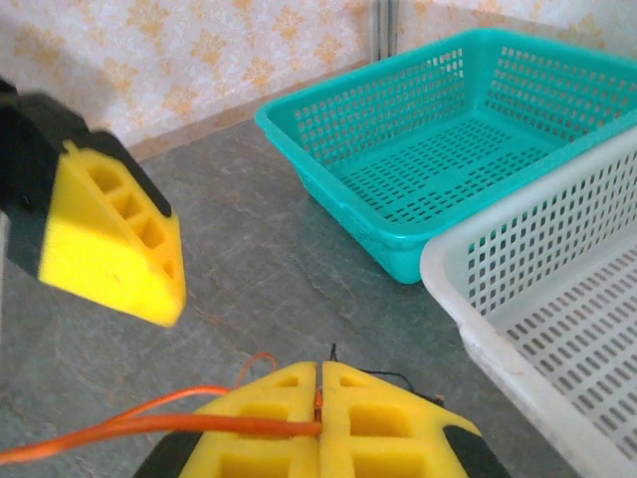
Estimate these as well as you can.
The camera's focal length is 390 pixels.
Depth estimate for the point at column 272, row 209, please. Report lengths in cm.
46.0 centimeters

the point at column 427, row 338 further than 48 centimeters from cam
No

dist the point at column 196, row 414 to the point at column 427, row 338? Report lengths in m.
0.283 meters

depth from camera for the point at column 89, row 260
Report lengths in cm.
13.6 centimeters

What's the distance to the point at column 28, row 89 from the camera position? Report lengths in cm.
51.9 centimeters

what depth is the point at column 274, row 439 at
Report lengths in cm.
6.1 centimeters

